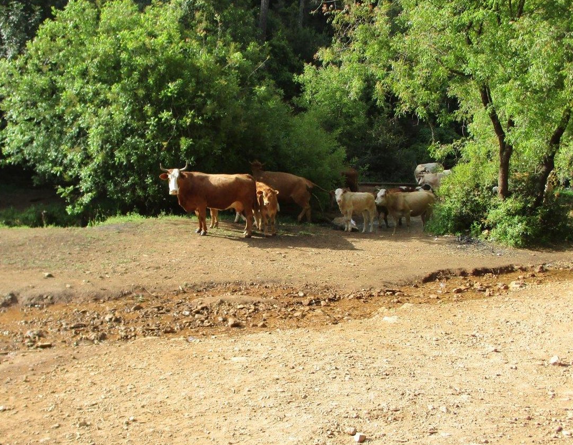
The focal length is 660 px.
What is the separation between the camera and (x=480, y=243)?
15392 mm

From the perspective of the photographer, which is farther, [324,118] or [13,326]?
[324,118]

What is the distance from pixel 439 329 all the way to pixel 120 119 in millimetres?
9630

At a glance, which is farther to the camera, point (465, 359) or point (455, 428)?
point (465, 359)

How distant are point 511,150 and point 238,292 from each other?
859 centimetres

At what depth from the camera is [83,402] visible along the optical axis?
6661mm

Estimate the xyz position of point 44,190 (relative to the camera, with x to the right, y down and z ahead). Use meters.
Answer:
(-8.53, -1.14, 23.50)

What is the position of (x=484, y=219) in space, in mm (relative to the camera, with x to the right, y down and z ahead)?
(4856, -65, 16239)

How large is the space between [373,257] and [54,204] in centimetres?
1199

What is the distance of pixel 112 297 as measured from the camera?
10.3 m

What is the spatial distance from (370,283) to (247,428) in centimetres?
598

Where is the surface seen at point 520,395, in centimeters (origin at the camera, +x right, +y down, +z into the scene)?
(249, 184, 704)

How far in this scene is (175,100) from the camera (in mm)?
15859

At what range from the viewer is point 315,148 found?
18.9 meters

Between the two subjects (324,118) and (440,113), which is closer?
(440,113)

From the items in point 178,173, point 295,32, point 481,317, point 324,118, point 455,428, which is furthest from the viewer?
point 295,32

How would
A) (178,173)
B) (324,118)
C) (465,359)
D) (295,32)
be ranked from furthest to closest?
1. (295,32)
2. (324,118)
3. (178,173)
4. (465,359)

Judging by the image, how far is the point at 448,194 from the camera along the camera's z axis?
17158 mm

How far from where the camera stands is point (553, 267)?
1399 centimetres

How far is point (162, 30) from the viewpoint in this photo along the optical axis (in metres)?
17.0

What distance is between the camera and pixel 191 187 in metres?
14.1

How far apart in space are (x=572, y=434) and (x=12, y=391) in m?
5.61

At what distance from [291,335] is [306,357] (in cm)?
100
